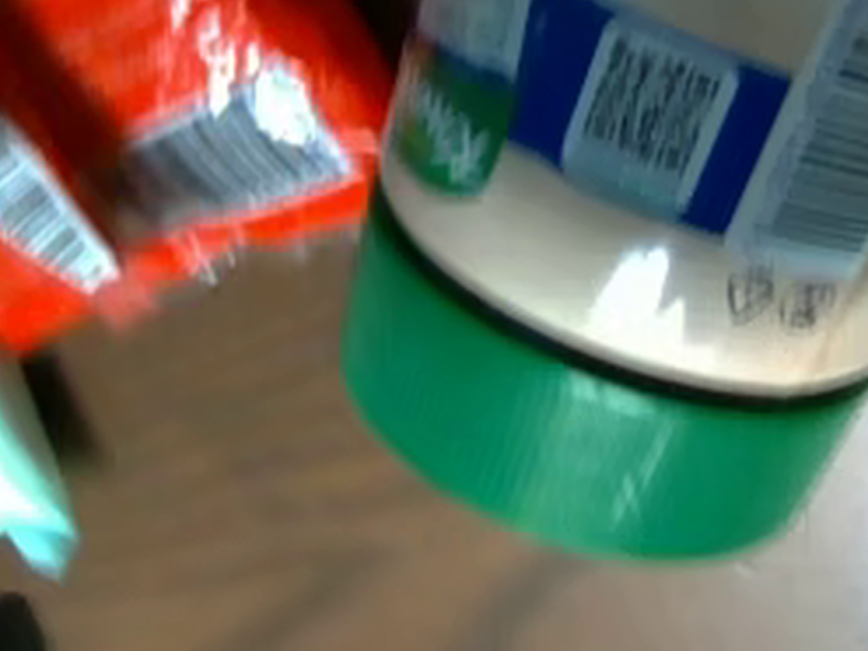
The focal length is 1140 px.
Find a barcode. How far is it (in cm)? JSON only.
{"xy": [250, 155], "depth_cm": 16.5}
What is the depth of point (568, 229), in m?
0.11
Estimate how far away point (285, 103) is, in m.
0.16
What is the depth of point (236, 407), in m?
0.22
